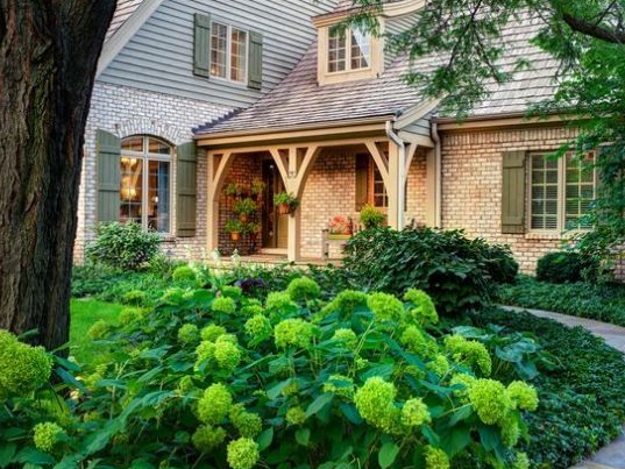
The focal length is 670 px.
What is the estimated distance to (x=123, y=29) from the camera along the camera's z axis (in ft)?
43.0

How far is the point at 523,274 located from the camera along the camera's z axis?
11.8 m

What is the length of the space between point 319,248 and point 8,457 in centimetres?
1408

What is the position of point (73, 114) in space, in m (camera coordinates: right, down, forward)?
(-1.03, -0.52, 2.88)

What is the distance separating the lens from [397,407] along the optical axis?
150 centimetres

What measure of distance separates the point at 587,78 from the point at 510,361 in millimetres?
6037

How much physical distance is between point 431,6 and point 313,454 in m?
6.53

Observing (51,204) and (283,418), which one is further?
(51,204)

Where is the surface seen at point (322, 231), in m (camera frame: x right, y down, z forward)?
(0.22, -0.07, 13.80)

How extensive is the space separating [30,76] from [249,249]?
44.3ft

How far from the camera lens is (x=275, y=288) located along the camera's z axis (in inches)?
223

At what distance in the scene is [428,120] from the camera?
12.7m

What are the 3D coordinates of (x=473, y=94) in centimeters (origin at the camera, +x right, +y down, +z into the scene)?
(185, -160, 767)

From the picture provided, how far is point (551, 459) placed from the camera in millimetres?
3485

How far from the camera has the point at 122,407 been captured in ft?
6.01

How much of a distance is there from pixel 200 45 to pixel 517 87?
22.4 feet

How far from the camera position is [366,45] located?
583 inches

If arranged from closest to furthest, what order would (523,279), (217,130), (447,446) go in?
(447,446) < (523,279) < (217,130)

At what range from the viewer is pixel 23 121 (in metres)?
2.73

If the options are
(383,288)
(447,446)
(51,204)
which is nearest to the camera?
(447,446)

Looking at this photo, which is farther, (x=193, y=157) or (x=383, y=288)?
(x=193, y=157)

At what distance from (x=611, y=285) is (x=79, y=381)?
10138 millimetres

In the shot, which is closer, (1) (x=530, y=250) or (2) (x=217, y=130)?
(1) (x=530, y=250)
